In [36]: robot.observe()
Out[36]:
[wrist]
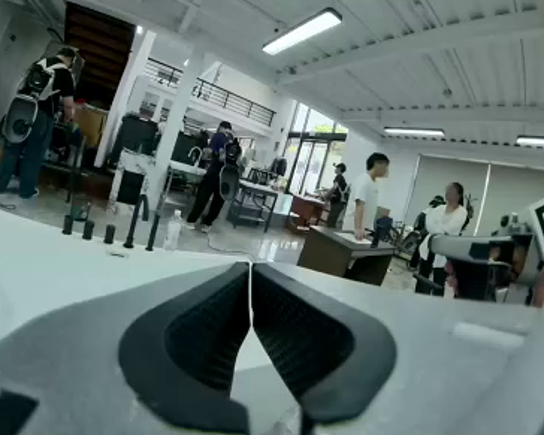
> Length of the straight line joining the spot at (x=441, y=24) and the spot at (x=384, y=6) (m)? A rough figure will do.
~0.6 m
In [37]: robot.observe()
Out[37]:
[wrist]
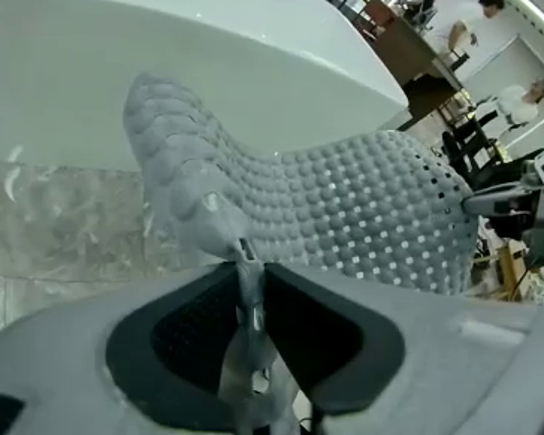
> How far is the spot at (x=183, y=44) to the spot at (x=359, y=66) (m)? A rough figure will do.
~0.8 m
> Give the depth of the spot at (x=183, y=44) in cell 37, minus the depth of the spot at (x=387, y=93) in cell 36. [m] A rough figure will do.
-2.8 m
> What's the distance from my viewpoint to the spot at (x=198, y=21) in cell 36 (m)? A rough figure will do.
~2.2 m
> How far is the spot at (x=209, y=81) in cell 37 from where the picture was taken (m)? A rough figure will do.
~0.4 m
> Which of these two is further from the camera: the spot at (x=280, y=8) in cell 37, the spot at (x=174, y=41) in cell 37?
The spot at (x=280, y=8) in cell 37
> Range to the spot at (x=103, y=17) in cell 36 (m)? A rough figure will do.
~1.9 m
